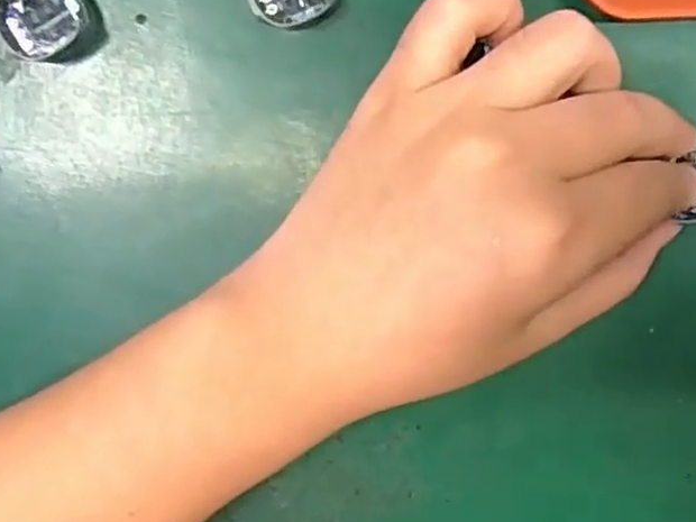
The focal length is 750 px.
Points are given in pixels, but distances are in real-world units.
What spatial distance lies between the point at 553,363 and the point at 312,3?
15.1cm

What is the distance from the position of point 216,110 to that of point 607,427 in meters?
0.182

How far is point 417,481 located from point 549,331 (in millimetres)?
91

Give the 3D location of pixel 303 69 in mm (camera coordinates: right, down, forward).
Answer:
(-14, -65, 257)

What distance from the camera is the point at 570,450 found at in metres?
0.276

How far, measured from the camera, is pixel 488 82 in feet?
0.641

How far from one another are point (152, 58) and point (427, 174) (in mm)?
120

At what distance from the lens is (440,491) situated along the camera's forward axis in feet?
0.928

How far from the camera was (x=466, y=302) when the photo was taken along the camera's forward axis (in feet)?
0.622

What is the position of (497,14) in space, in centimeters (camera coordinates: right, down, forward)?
(4.2, -6.8, 20.4)

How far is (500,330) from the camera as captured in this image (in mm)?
198

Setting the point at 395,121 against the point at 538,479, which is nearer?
the point at 395,121

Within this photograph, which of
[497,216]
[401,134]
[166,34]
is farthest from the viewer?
[166,34]

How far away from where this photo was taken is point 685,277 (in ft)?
0.823

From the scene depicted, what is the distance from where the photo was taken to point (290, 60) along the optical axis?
0.256 metres

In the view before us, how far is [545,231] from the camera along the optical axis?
17.7 centimetres

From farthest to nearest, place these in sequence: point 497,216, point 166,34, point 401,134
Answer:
point 166,34 → point 401,134 → point 497,216

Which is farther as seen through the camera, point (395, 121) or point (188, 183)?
point (188, 183)

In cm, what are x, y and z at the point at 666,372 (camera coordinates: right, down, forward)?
(11.5, 4.0, 26.2)

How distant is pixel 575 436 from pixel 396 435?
67 millimetres

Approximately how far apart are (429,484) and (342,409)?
82mm

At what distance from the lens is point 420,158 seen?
197 mm
